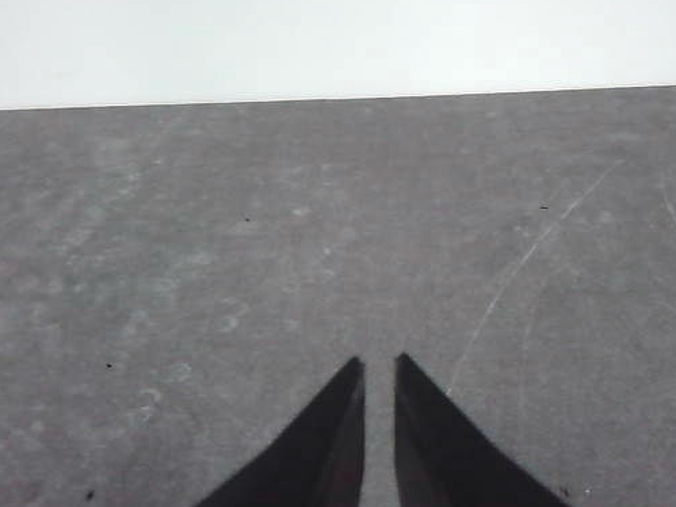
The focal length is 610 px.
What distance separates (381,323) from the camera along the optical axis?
34.9 cm

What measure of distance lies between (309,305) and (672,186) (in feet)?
1.030

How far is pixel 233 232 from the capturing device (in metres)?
0.449

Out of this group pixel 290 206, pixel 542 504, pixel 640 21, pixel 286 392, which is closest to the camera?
pixel 542 504

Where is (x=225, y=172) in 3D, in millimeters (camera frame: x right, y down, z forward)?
(-98, -71, 540)

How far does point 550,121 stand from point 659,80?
17.0 centimetres

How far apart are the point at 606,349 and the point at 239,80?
0.503 m

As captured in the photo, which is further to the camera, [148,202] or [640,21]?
[640,21]

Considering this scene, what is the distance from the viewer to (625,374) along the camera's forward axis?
0.994ft

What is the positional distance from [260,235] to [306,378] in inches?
6.05

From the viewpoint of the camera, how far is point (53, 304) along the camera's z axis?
1.263ft

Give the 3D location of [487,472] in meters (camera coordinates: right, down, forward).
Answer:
(0.019, 0.028, 0.079)

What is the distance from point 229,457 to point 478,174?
32.8 cm

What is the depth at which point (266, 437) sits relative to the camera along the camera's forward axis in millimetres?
286

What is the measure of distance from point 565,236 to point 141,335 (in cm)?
28.2

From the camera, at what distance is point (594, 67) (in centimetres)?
66.2

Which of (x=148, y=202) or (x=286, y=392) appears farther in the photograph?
(x=148, y=202)

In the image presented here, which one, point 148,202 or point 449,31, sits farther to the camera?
point 449,31

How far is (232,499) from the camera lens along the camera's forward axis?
0.251ft

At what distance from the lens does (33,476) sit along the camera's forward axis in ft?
0.902

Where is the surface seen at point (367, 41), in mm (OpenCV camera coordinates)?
(32, -230, 653)

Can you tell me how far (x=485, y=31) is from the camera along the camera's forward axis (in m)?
0.644

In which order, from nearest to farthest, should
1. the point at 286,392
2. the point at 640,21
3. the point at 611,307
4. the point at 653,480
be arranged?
the point at 653,480
the point at 286,392
the point at 611,307
the point at 640,21
